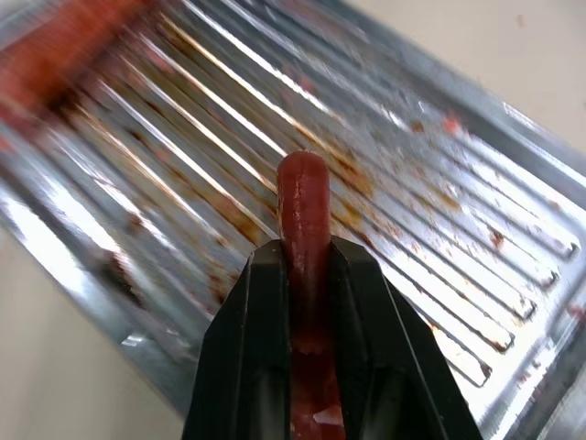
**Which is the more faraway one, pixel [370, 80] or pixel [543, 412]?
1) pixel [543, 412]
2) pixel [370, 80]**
2) pixel [370, 80]

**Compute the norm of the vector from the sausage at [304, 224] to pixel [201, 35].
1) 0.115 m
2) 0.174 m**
1) 0.115 m

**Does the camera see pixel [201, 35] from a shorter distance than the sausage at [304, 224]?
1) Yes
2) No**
2) No

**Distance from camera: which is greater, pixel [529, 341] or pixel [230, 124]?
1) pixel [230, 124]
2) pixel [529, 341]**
1) pixel [230, 124]

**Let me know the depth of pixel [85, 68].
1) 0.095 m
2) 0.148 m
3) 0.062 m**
2) 0.148 m

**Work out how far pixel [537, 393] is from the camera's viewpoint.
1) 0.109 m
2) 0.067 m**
1) 0.109 m

